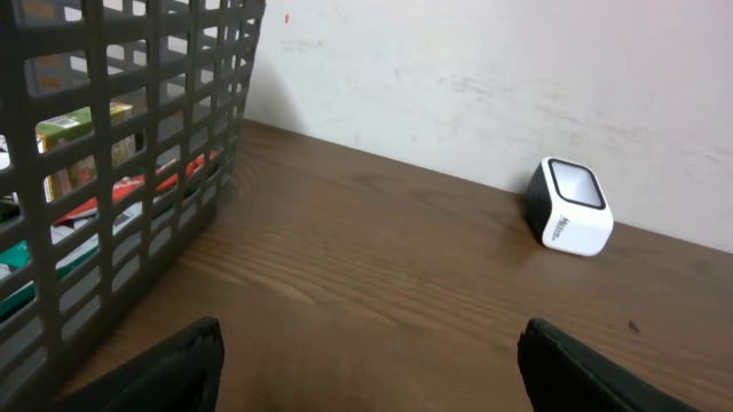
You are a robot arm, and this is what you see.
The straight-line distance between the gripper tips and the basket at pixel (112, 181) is 6.4 inches.
